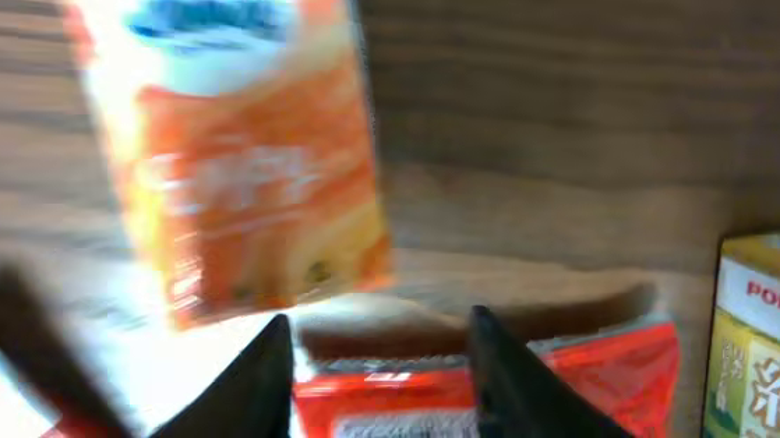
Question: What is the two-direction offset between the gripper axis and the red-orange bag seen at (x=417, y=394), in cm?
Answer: 1.2 centimeters to the right / 2.8 centimeters down

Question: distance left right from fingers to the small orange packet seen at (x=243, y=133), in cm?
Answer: 2.7 centimeters to the left

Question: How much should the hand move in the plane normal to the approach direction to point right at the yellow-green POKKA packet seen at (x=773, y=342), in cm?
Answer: 11.3 centimeters to the right / 2.1 centimeters down

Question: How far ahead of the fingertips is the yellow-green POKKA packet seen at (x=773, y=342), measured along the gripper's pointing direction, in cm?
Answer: 2.5 centimeters

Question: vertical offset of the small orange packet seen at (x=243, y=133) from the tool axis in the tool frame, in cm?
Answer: 4.2 centimeters up

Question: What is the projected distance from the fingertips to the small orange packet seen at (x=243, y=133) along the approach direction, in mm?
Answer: 19 millimeters

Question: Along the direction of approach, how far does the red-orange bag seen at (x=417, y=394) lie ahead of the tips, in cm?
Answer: 1.4 centimeters

